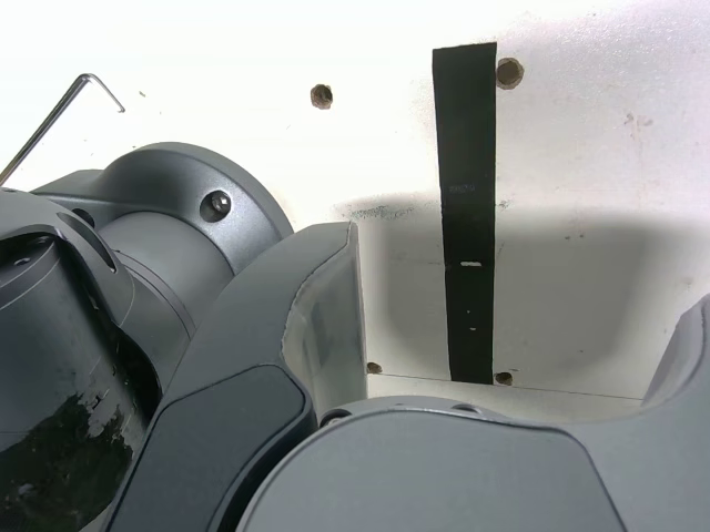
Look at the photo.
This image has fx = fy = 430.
How broad is the strip? Give it in centimetres. No need to be exact. Tell me briefly.
2 cm wide.
Give the depth of the thin metal hex key relative to the camera. Give it in centimetres. No need to be exact. Answer in a sentence.
That's 19 cm.
